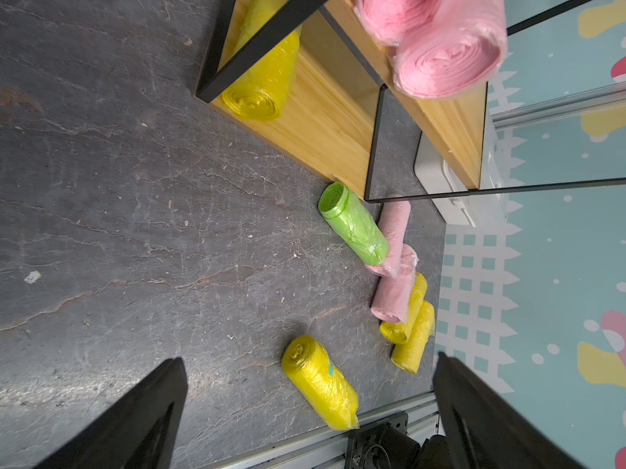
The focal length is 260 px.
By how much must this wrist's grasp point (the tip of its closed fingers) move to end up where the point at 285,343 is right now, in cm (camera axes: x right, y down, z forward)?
(-3.3, 8.0, 23.6)

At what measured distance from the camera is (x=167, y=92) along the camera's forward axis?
231 millimetres

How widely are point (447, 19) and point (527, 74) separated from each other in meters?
0.72

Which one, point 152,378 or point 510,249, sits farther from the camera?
point 510,249

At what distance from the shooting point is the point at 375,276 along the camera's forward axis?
47.8cm

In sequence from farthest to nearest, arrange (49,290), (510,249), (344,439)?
(510,249) > (344,439) > (49,290)

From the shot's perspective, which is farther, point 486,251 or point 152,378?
point 486,251

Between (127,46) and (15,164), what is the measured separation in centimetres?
11.9

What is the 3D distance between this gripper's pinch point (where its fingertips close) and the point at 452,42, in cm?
18.0

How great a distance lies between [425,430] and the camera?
593mm

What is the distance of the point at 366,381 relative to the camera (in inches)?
18.01

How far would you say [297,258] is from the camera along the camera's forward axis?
0.34 meters

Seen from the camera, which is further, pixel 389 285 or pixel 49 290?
pixel 389 285

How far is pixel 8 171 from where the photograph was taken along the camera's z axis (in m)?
0.17

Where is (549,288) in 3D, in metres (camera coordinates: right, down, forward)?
(0.537, 0.115, 0.614)

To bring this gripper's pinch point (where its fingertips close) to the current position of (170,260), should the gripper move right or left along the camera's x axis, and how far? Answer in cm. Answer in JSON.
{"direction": "left", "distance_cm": 12.8}

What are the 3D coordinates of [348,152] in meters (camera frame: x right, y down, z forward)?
(0.054, -0.119, 0.402)

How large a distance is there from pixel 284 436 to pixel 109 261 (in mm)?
282

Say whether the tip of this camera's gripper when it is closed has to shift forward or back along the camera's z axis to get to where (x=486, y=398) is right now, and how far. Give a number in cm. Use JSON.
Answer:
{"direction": "back", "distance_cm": 2.6}

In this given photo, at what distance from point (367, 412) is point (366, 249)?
10.93 inches

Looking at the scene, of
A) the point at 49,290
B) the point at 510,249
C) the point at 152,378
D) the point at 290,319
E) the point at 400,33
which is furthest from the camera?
the point at 510,249

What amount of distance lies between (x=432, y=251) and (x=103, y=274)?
65.1 centimetres

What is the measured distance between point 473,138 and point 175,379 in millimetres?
341

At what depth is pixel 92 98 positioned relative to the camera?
0.19 m

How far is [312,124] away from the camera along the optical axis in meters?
0.35

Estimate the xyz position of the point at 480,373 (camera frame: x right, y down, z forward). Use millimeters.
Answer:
(406, 316, 656)

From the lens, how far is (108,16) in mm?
200
